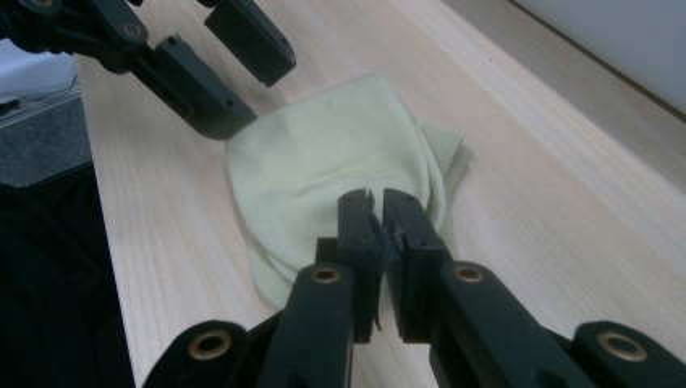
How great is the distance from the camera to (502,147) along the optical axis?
0.161m

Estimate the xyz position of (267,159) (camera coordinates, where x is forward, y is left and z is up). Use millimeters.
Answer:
(155, 33, 15)

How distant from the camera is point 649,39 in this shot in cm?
15.1

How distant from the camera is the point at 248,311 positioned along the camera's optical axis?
0.132 meters

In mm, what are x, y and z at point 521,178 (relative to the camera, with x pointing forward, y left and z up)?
(153, -78, 7)

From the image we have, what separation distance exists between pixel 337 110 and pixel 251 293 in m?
0.088

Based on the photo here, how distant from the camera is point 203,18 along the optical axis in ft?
0.738

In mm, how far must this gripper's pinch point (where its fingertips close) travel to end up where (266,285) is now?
48

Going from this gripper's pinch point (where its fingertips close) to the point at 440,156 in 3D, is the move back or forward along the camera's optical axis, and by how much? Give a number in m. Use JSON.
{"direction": "forward", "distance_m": 0.027}

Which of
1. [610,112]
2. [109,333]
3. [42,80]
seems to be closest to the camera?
[610,112]

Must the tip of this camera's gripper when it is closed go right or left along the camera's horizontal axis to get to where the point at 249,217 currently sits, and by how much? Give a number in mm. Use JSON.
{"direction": "left", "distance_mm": 44}

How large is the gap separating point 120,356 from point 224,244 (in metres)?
0.134

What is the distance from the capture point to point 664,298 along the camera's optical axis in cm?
12.5

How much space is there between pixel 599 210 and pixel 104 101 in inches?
9.90

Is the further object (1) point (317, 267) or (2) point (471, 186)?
(2) point (471, 186)

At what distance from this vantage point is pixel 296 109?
16.3 centimetres

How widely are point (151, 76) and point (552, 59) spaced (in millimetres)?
192

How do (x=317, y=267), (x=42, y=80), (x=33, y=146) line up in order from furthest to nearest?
1. (x=42, y=80)
2. (x=33, y=146)
3. (x=317, y=267)

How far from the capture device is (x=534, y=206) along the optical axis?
0.146 metres

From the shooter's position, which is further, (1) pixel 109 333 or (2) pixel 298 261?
(1) pixel 109 333

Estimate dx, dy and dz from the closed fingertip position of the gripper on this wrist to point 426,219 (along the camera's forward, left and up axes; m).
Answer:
(-0.032, -0.010, 0.001)

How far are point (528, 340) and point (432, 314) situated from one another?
0.072ft

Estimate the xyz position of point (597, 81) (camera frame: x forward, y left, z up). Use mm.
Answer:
(176, -128, 57)

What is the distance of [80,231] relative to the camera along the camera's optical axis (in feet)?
0.859

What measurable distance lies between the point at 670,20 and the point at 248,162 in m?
0.182

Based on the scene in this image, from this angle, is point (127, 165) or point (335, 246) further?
point (127, 165)

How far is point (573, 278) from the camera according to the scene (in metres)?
0.131
